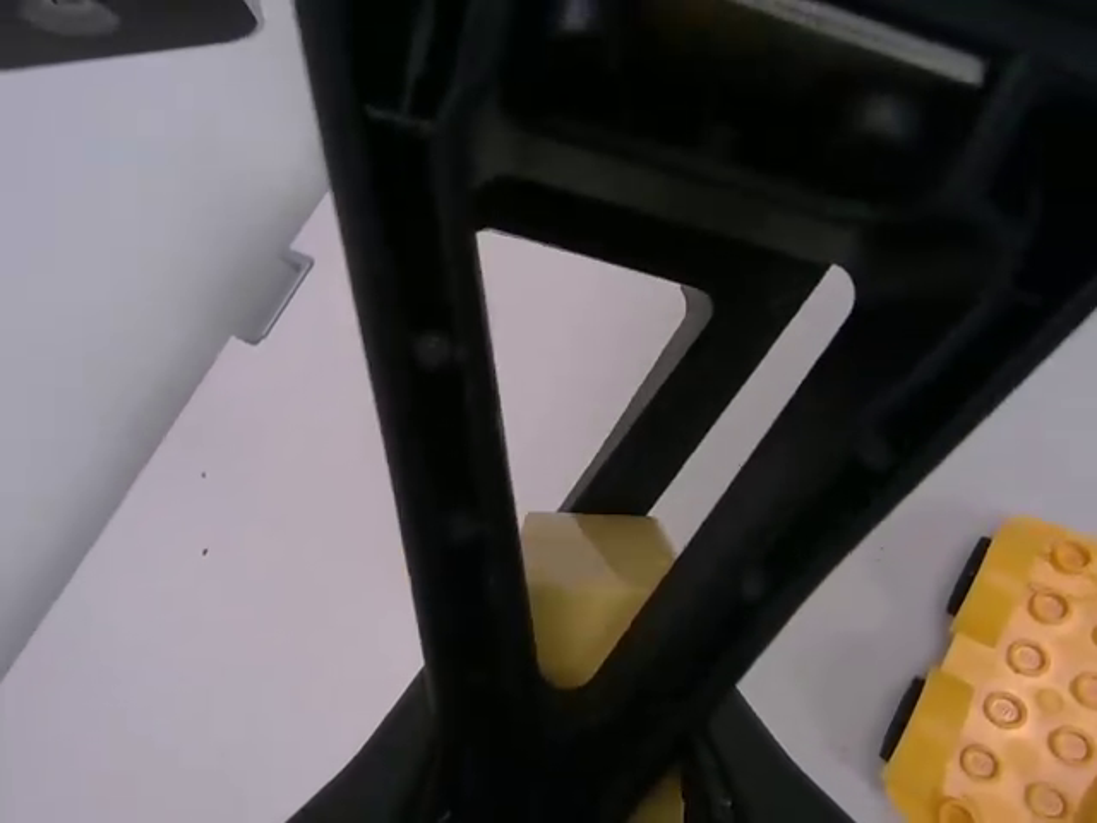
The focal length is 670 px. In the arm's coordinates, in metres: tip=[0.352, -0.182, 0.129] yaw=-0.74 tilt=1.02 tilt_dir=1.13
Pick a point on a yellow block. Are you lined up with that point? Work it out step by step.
Yellow block: at (587, 592)
Where the gripper would land if lowered vertically: (773, 724)
Offset right in the picture ≈ 0.016 m (as if seen from straight overhead; perspective puts the point's pixel left of the landing spot)
Offset up in the picture ≈ 0.002 m
Picture right, in the arm's axes = (cos(yaw), sin(yaw)) = (cos(-0.74), sin(-0.74)) = (0.738, -0.674)
Picture up, in the arm's axes = (-sin(yaw), cos(yaw)) = (0.674, 0.738)
Move = offset right × picture right + offset up × picture up = 0.016 × (0.738, -0.674) + 0.002 × (0.674, 0.738) = (0.013, -0.009) m
Target = tip + move = (0.352, -0.182) + (0.013, -0.009) = (0.365, -0.191) m
Distance to move = √(0.013² + (-0.009)²) = 0.016 m
Lined up (within 0.02 m)? 0.016 < 0.02, so yes
